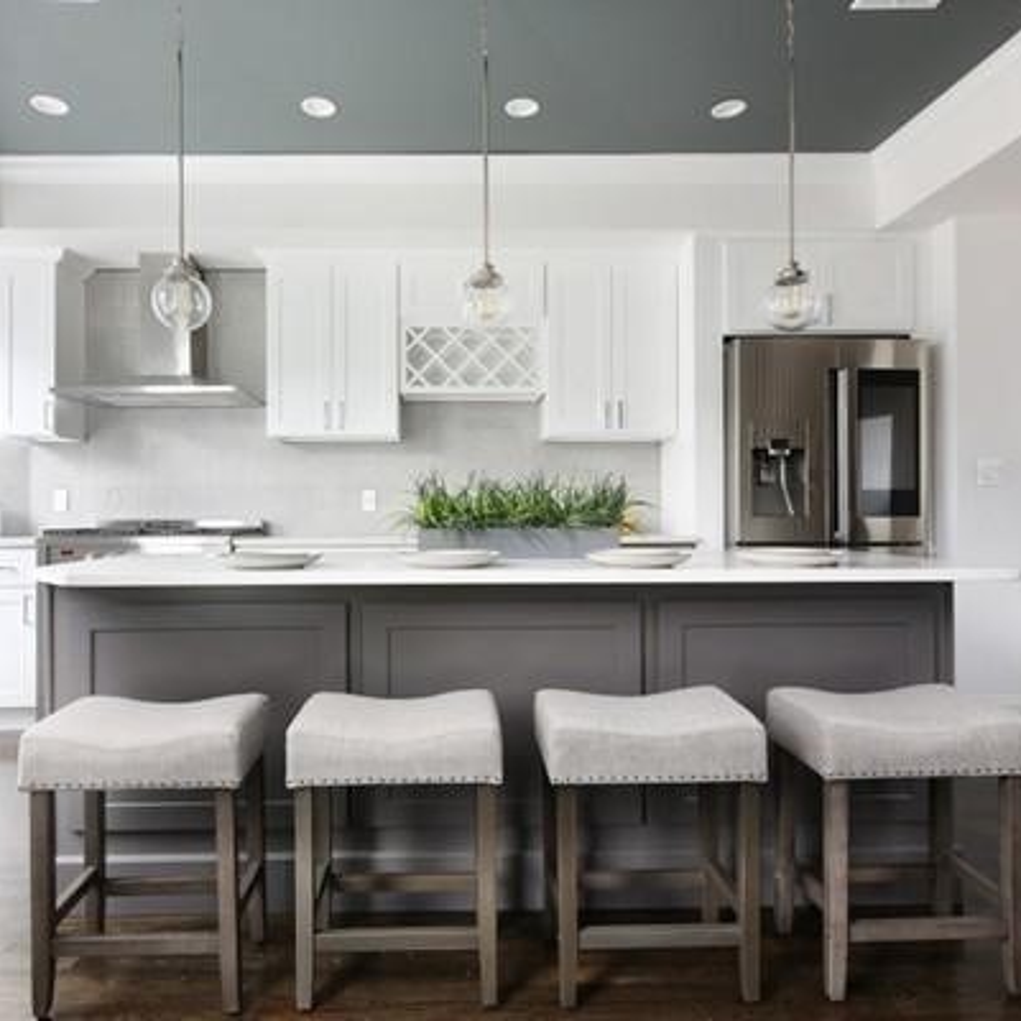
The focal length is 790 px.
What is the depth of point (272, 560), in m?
2.000
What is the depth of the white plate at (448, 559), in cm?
195.0
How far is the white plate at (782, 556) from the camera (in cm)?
204.9
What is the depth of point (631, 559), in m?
2.008
